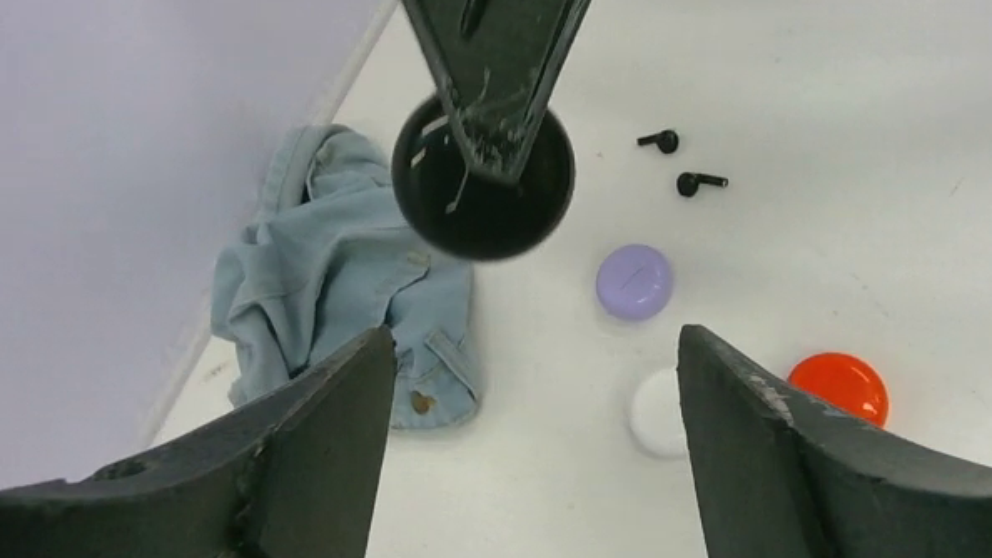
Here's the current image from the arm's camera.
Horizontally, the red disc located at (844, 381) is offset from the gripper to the right.
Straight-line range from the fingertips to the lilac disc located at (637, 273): 10.3 inches.
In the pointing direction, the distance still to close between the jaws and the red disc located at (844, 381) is 3.0 inches.
